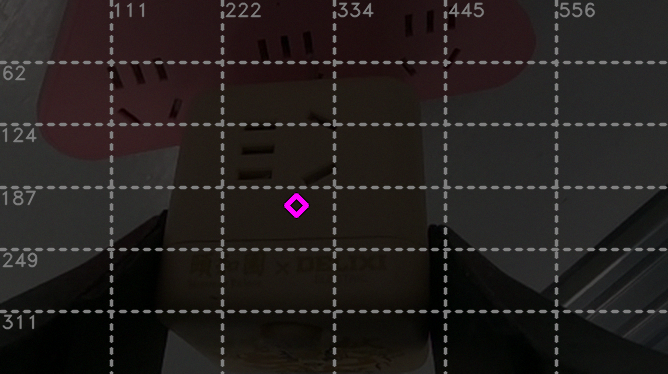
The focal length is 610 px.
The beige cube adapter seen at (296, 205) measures 0.054 metres across.
